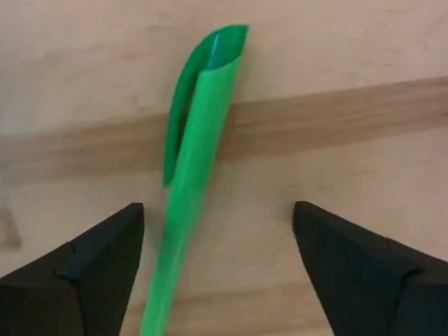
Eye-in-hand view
[INFO] lateral correction for the green marker at pixel (x=200, y=130): left: 1 cm
[INFO] the green marker at pixel (x=200, y=130) vertical displacement from end effector boresight, wrist camera: up: 3 cm
[INFO] the green marker at pixel (x=200, y=130) z distance from camera: 10 cm
